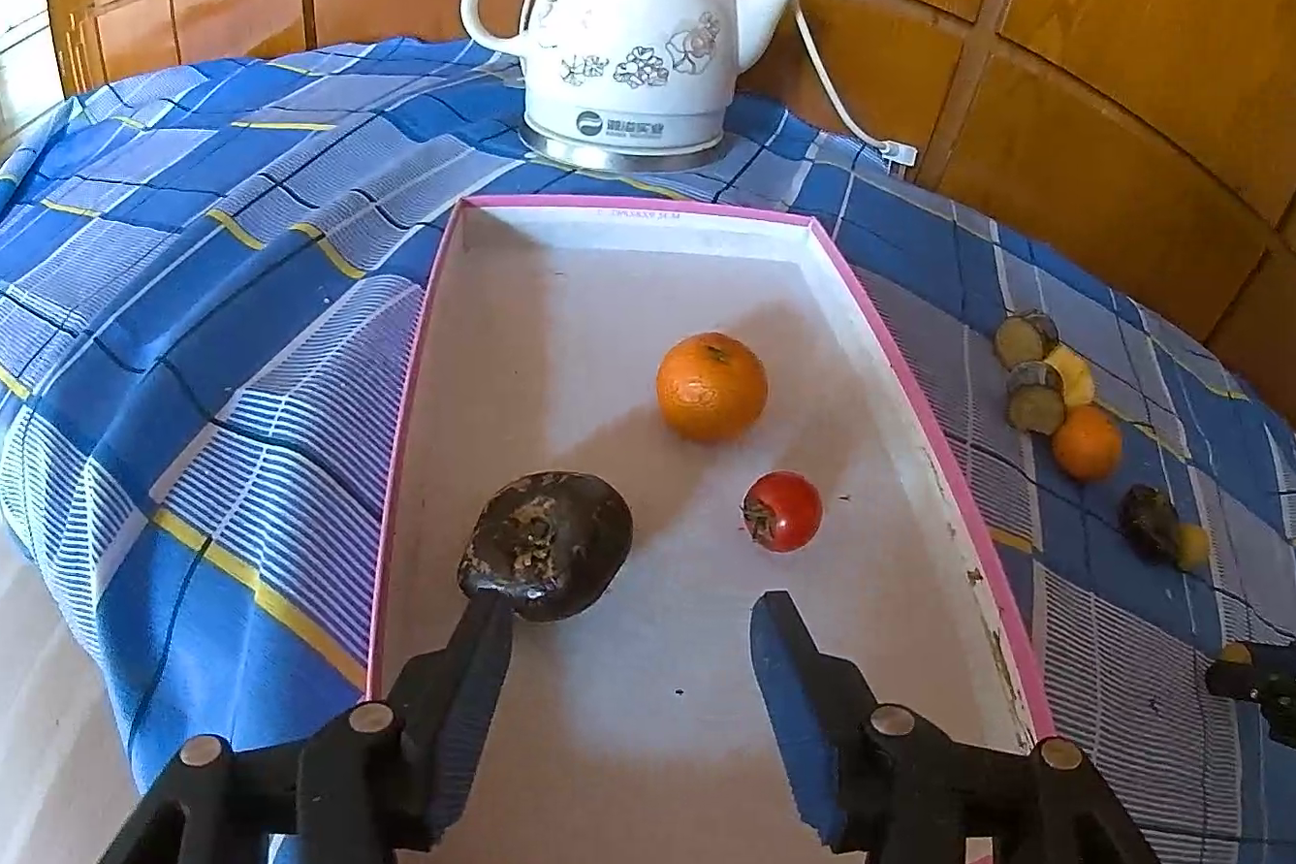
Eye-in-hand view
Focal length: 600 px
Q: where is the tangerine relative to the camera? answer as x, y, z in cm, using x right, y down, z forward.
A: 2.8, -2.0, 19.9
